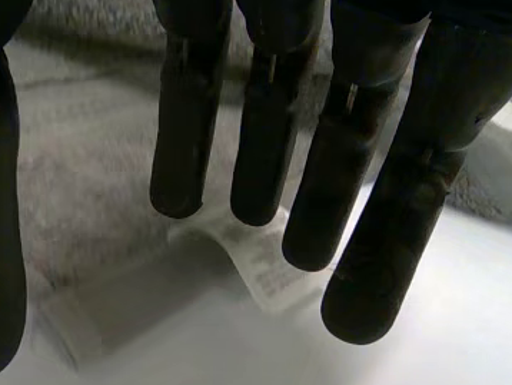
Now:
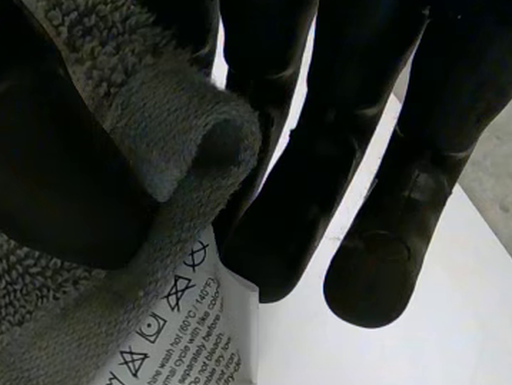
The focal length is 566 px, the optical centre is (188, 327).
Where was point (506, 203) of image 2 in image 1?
out of view
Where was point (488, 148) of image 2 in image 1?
out of view
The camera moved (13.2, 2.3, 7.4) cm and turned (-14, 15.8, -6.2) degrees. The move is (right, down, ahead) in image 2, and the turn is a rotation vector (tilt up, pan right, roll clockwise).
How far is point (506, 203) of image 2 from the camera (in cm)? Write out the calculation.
In image 1: out of view, so can't triangulate
Depth ≈ 49.7 cm
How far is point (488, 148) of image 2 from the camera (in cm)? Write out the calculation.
In image 1: out of view, so can't triangulate
Depth ≈ 48.5 cm
